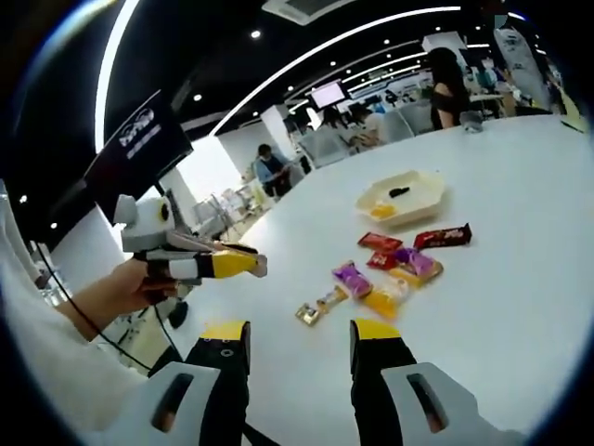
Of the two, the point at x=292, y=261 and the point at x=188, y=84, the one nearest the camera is the point at x=292, y=261.
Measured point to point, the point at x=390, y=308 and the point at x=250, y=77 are 4626mm apart.
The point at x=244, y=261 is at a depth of 209mm.
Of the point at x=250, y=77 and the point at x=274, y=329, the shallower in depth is the point at x=274, y=329.
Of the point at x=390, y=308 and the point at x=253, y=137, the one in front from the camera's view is the point at x=390, y=308.
